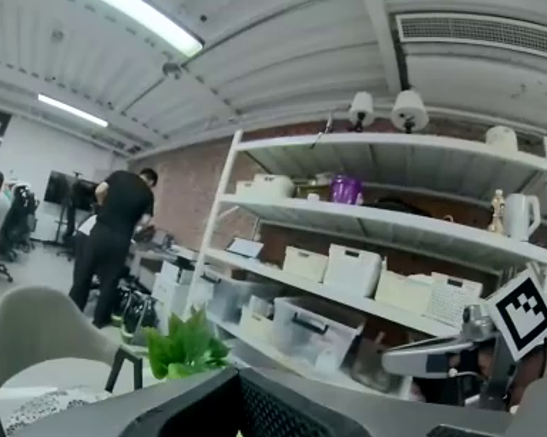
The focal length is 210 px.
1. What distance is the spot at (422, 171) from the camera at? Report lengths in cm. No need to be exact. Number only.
127
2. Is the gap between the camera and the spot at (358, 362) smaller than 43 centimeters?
No
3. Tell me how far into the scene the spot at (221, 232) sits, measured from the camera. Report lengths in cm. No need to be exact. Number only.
241
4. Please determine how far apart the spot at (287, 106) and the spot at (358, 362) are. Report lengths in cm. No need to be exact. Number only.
269
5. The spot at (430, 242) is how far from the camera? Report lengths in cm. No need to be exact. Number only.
114
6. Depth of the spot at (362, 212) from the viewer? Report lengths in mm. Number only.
1063
